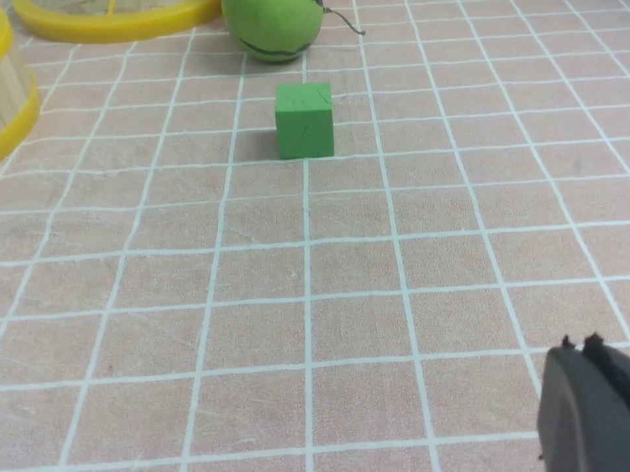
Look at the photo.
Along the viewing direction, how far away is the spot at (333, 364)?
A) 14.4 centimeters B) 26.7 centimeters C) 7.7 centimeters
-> B
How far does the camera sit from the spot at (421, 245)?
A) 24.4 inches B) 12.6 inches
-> B
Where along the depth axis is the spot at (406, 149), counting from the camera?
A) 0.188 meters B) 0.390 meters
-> B
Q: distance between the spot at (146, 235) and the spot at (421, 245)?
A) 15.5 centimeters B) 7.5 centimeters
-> A
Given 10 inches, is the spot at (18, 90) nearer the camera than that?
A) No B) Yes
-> A
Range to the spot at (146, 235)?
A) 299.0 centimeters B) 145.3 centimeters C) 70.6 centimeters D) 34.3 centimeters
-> D
